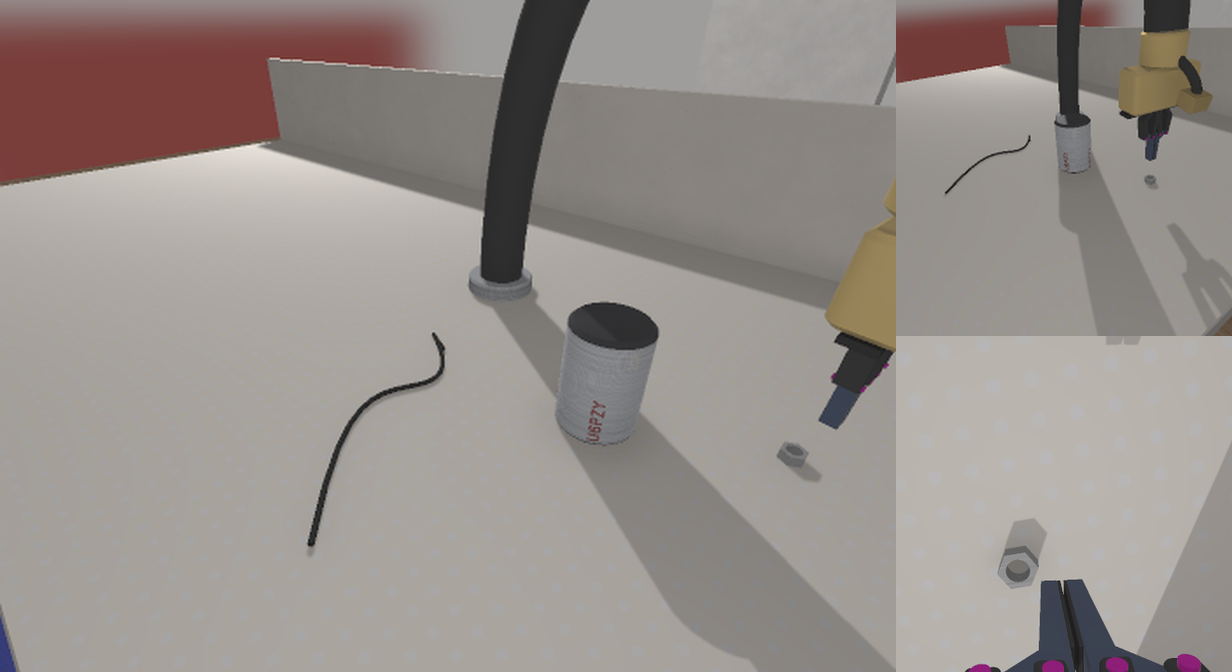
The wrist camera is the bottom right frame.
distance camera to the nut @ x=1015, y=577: 18 cm.
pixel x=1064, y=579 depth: 19 cm.
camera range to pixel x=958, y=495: 17 cm.
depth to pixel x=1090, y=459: 17 cm.
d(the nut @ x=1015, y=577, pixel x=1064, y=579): 3 cm.
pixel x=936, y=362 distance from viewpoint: 15 cm.
